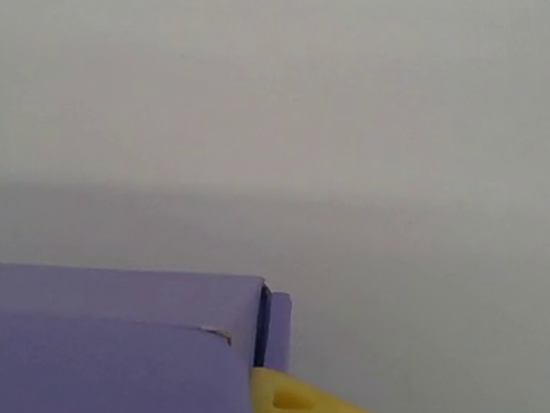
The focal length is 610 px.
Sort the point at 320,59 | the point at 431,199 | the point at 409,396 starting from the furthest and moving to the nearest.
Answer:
the point at 320,59, the point at 431,199, the point at 409,396

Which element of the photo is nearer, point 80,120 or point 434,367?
point 434,367

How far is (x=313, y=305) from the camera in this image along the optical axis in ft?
0.65

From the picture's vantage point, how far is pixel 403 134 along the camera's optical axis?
23.0cm

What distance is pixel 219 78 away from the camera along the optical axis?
0.806 feet

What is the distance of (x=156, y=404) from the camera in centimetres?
7.7

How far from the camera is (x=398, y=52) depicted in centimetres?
25.2

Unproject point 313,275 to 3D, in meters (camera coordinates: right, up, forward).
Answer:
(0.012, -0.023, 0.202)

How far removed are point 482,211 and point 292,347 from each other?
0.266 feet

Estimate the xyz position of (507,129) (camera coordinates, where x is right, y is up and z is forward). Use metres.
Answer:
(0.087, 0.029, 0.231)

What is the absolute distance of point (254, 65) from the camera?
0.817ft

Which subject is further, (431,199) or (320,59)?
(320,59)

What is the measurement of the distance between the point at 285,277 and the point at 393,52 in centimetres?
11.1

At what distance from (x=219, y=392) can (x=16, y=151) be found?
0.18 meters

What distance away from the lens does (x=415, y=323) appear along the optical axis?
0.634ft

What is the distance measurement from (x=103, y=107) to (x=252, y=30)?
73mm

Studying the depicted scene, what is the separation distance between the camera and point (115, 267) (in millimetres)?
203

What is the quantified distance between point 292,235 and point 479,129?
0.273 feet

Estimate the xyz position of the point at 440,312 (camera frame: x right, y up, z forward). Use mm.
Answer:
(52, -33, 195)

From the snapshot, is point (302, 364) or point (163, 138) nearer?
point (302, 364)

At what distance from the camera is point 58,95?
0.796 feet

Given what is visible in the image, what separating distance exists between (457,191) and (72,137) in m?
0.14

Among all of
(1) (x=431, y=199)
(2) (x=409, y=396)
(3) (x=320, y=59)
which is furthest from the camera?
(3) (x=320, y=59)
